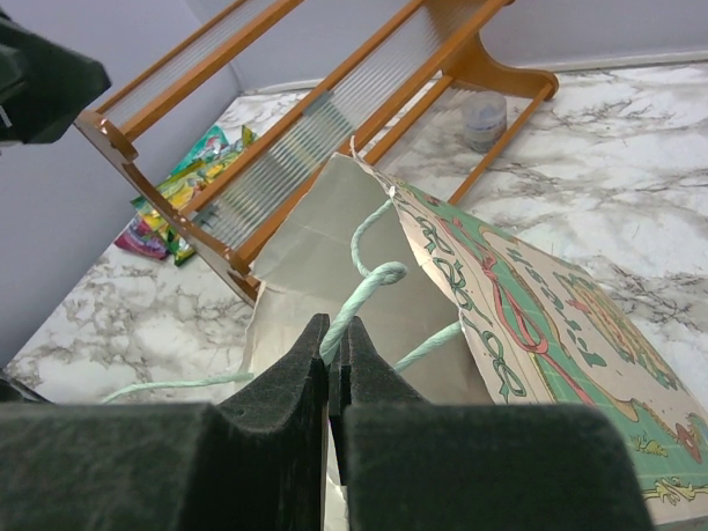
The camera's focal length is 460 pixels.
point (683, 131) depth from viewpoint (mm): 524
point (516, 249) distance to camera (mm): 276
closest between point (222, 58) and point (333, 16): point (222, 58)
point (559, 171) distance from lens (mm): 555
point (648, 295) z-depth (mm): 422
point (58, 115) distance from viewpoint (mm): 244
